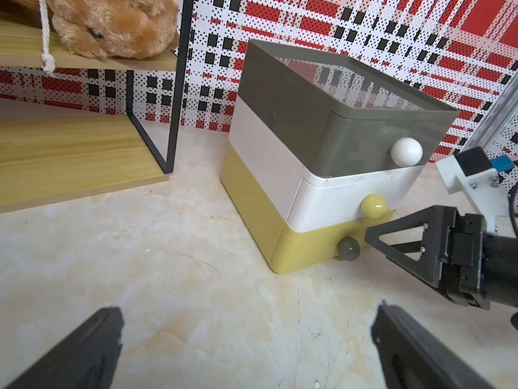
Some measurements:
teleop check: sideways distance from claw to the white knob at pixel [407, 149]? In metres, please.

Right: 0.162 m

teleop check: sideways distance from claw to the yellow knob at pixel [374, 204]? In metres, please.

Right: 0.147 m

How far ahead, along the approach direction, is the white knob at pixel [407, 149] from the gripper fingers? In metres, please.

0.193 m

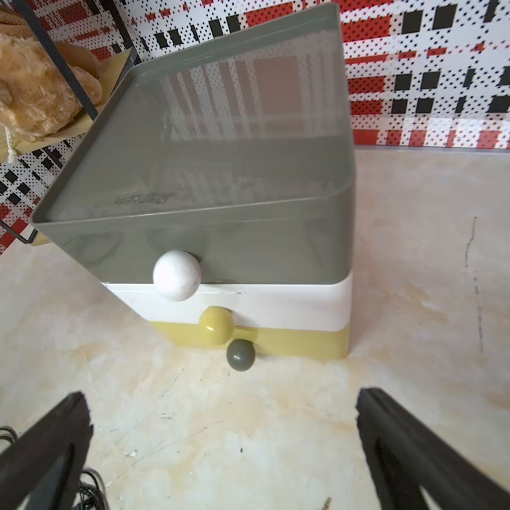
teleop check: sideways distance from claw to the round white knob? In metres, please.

Left: 0.026 m

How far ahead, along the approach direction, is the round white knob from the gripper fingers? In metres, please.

0.079 m

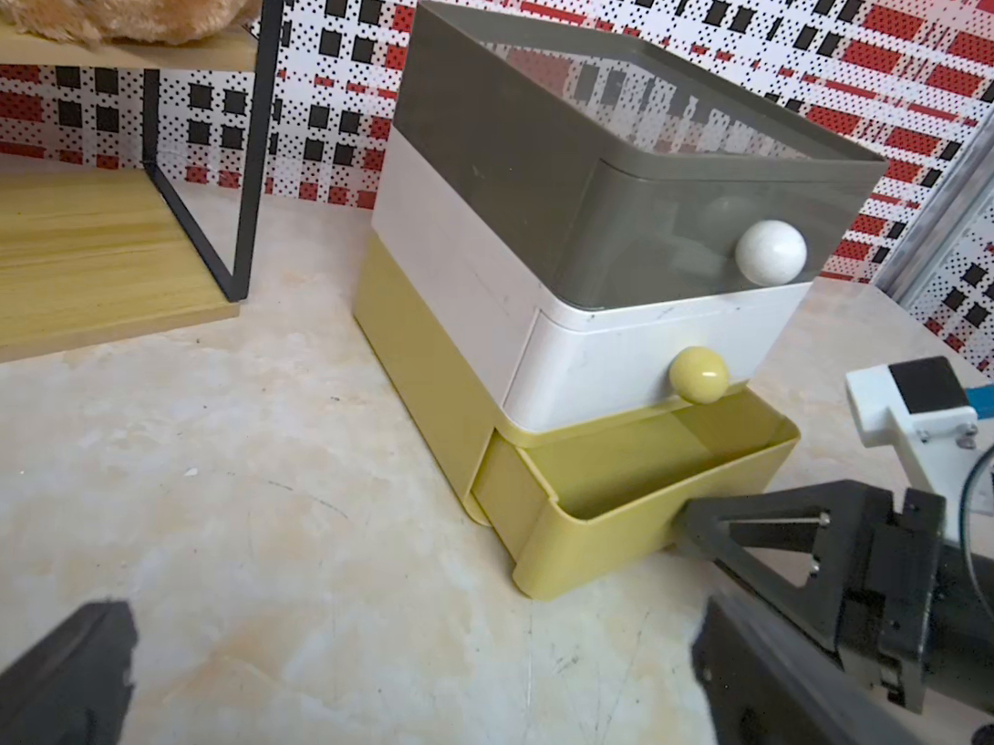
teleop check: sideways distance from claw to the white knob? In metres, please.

Right: 0.163 m

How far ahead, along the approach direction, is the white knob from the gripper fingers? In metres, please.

0.193 m

